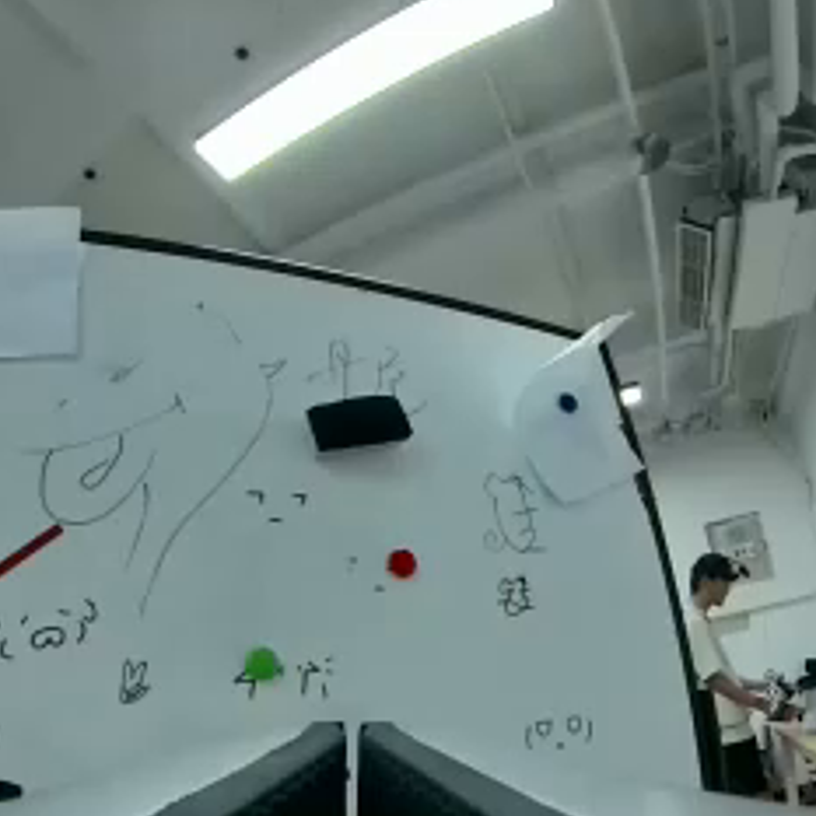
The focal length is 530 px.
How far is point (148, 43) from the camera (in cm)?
186.9
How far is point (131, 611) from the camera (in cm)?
44.3
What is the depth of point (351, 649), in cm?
49.2
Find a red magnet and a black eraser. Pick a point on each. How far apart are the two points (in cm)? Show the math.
Red magnet: pixel (408, 569), depth ≈ 54.5 cm
Black eraser: pixel (355, 422), depth ≈ 56.1 cm
Gap across the image ≈ 16.5 cm
Depth gap = 56.1 − 54.5 = 1.6 cm
Distance = √(gap across the image² + depth gap²) = √(16.5² + 1.6²) = 16.6 cm
